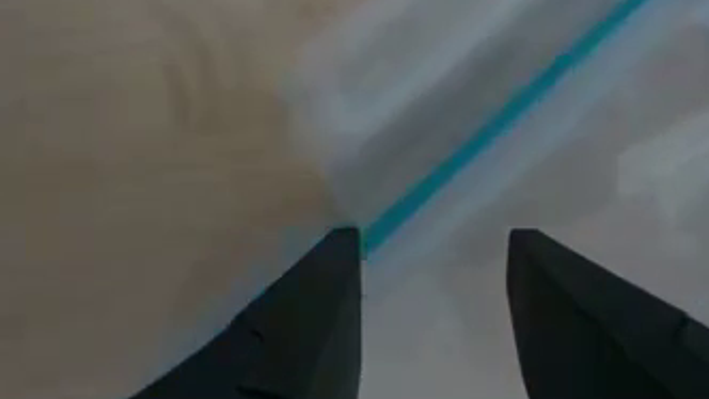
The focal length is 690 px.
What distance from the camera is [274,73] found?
0.12 m

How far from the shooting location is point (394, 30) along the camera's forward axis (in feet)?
0.43

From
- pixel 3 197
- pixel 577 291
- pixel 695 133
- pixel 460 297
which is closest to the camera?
pixel 577 291

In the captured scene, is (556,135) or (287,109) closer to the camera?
(287,109)

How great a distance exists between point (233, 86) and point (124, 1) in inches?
0.88

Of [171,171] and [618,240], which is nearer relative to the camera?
[171,171]

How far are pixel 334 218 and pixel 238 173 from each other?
0.069 feet

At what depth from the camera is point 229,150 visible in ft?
0.39

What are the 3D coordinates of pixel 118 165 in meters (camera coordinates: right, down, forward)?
(-0.038, -0.006, 0.112)

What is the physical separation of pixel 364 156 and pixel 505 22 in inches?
1.64

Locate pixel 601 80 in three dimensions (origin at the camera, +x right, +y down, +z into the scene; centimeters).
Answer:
(5.7, -2.7, 15.5)

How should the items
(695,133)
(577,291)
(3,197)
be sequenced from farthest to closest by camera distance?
(695,133) > (3,197) > (577,291)

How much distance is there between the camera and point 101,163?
0.364ft

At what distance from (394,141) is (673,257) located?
0.299 ft

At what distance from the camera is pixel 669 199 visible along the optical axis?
174mm

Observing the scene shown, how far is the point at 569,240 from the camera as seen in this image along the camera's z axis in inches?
6.30

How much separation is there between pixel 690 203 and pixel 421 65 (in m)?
0.09

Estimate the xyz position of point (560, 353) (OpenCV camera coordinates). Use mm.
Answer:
(25, 18, 84)

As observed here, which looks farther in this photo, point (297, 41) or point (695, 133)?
point (695, 133)

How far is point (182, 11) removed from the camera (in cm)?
11.2

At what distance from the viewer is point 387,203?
13.7 centimetres

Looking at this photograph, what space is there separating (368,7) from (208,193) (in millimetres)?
45

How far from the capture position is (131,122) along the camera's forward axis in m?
0.11
